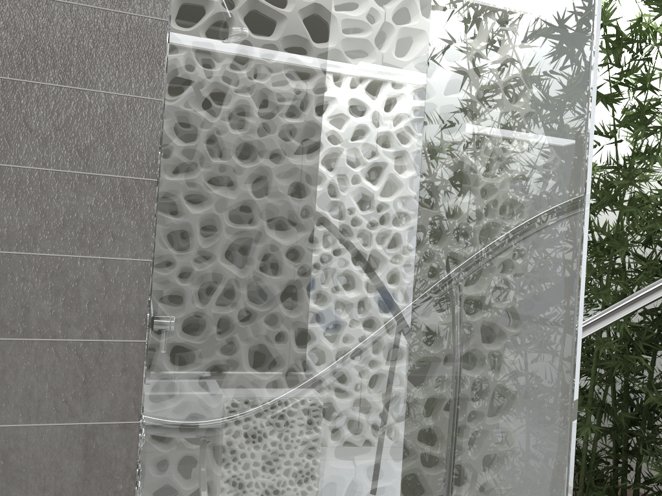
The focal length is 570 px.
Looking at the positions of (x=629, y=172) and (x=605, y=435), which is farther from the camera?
(x=605, y=435)

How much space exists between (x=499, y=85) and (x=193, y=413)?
2.81 ft

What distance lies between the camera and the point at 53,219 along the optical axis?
0.90 m

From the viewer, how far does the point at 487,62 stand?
1146mm

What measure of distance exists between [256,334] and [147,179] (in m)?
0.32

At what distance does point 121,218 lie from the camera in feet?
3.06

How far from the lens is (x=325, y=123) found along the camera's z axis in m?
1.04

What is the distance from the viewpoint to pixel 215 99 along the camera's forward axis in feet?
3.21

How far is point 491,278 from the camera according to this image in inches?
45.4

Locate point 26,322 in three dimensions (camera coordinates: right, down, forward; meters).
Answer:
(-0.47, 0.12, 0.89)

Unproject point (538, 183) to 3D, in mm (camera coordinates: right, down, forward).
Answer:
(429, -134, 1187)

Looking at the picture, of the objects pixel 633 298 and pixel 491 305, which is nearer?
pixel 491 305

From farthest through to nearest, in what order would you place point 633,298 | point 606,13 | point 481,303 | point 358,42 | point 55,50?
point 606,13 → point 633,298 → point 481,303 → point 358,42 → point 55,50

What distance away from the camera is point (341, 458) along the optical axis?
106cm

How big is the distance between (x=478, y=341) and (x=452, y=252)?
0.19 m

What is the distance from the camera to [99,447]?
3.03 feet

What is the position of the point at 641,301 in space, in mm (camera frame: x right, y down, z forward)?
(1114, 194, 2056)

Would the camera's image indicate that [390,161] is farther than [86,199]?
Yes

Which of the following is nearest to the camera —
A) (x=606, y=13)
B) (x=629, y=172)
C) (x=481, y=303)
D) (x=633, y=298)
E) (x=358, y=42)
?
(x=358, y=42)

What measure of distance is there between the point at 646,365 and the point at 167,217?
10.7 ft

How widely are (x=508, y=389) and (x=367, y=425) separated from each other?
31cm

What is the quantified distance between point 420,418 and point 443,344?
0.15 metres

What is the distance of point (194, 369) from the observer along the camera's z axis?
0.97 m
